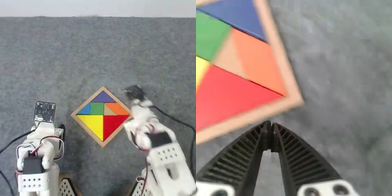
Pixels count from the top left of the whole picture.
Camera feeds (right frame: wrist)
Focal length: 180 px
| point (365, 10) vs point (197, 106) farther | Point (365, 10). |
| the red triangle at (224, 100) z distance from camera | 14.9 cm. |
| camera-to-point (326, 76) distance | 16.9 cm. |
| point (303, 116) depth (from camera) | 16.3 cm. |
